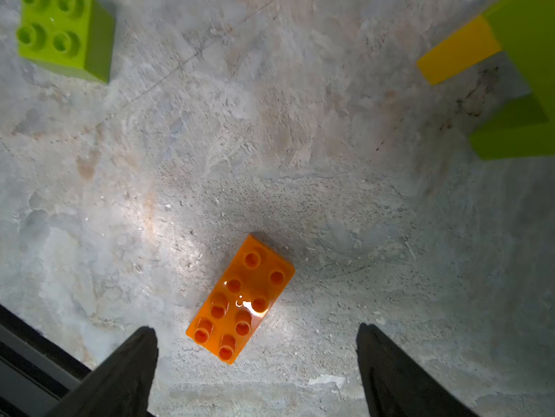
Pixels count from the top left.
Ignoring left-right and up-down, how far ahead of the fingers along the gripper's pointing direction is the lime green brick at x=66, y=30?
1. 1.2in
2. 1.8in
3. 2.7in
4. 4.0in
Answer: 3. 2.7in
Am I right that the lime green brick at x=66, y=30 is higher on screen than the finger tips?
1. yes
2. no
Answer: 1. yes
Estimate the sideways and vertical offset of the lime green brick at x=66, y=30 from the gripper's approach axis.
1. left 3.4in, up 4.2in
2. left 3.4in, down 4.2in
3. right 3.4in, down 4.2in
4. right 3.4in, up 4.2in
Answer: 1. left 3.4in, up 4.2in
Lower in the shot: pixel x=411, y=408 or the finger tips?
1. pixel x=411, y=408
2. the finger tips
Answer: 1. pixel x=411, y=408
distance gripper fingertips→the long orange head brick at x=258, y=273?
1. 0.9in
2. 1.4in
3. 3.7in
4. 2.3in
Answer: 2. 1.4in
